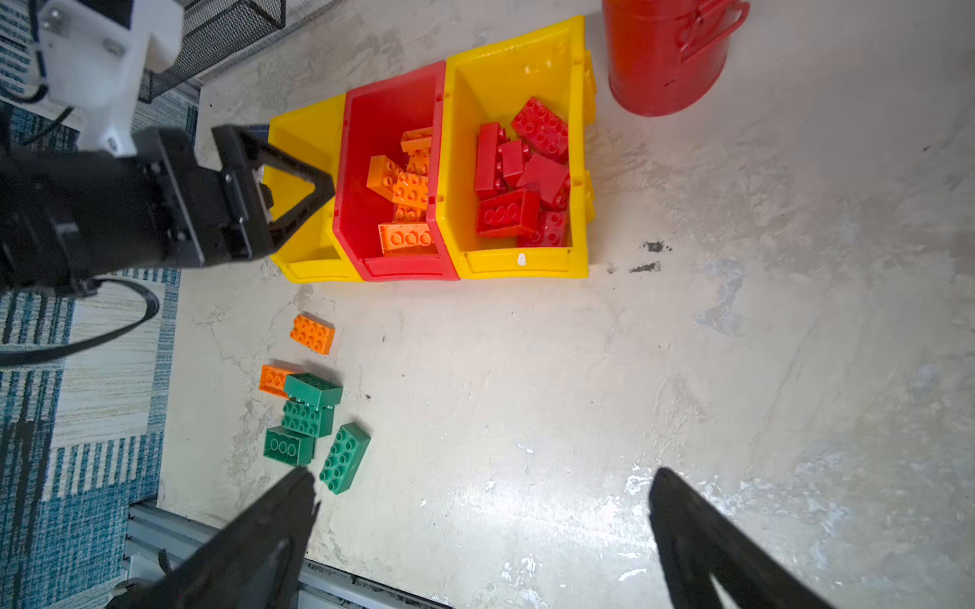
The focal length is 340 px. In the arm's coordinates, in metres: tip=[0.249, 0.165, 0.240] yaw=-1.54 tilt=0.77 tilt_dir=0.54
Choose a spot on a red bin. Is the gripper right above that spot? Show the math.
Red bin: pixel (665, 36)
Spot straight below the gripper: (592, 409)
Offset right in the picture: about 0.074 m
Offset up in the picture: about 0.233 m
Picture right, in the arm's axes = (cos(yaw), sin(yaw)) = (cos(-1.54), sin(-1.54)) = (0.031, -1.000)
Picture up, in the arm's axes = (-sin(yaw), cos(yaw)) = (1.000, 0.031)
Move = offset right * picture right + offset up * picture up = 0.074 * (0.031, -1.000) + 0.233 * (1.000, 0.031) = (0.235, -0.067) m
New position = tip + move = (0.249, 0.165) + (0.235, -0.067) = (0.484, 0.098) m
Length of the move = sqrt(0.235^2 + (-0.067)^2) = 0.244 m
Lined up (within 0.02 m)? 0.244 >= 0.02, so no
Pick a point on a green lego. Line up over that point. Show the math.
Green lego: pixel (310, 421)
Spot straight below the gripper: (592, 409)
Offset right in the picture: about -0.322 m
Offset up in the picture: about -0.023 m
Picture right, in the arm's axes = (cos(yaw), sin(yaw)) = (cos(-1.54), sin(-1.54)) = (0.031, -1.000)
Picture up, in the arm's axes = (-sin(yaw), cos(yaw)) = (1.000, 0.031)
Move = offset right * picture right + offset up * picture up = -0.322 * (0.031, -1.000) + (-0.023) * (1.000, 0.031) = (-0.033, 0.321) m
New position = tip + move = (0.249, 0.165) + (-0.033, 0.321) = (0.216, 0.486) m
Length of the move = sqrt((-0.033)^2 + 0.321^2) = 0.323 m
Lined up before the move (within 0.02 m)? 0.323 >= 0.02, so no
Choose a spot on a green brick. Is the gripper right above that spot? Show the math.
Green brick: pixel (350, 445)
Spot straight below the gripper: (592, 409)
Offset right in the picture: about -0.254 m
Offset up in the picture: about -0.042 m
Picture right, in the arm's axes = (cos(yaw), sin(yaw)) = (cos(-1.54), sin(-1.54)) = (0.031, -1.000)
Picture up, in the arm's axes = (-sin(yaw), cos(yaw)) = (1.000, 0.031)
Move = offset right * picture right + offset up * picture up = -0.254 * (0.031, -1.000) + (-0.042) * (1.000, 0.031) = (-0.050, 0.253) m
New position = tip + move = (0.249, 0.165) + (-0.050, 0.253) = (0.199, 0.418) m
Length of the move = sqrt((-0.050)^2 + 0.253^2) = 0.258 m
Lined up (within 0.02 m)? 0.258 >= 0.02, so no
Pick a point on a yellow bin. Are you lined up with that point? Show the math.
Yellow bin: pixel (540, 66)
Spot straight below the gripper: (592, 409)
Offset right in the picture: about -0.017 m
Offset up in the picture: about 0.272 m
Picture right, in the arm's axes = (cos(yaw), sin(yaw)) = (cos(-1.54), sin(-1.54)) = (0.031, -1.000)
Picture up, in the arm's axes = (-sin(yaw), cos(yaw)) = (1.000, 0.031)
Move = offset right * picture right + offset up * picture up = -0.017 * (0.031, -1.000) + 0.272 * (1.000, 0.031) = (0.271, 0.025) m
New position = tip + move = (0.249, 0.165) + (0.271, 0.025) = (0.520, 0.190) m
Length of the move = sqrt(0.271^2 + 0.025^2) = 0.272 m
Lined up (within 0.02 m)? 0.272 >= 0.02, so no
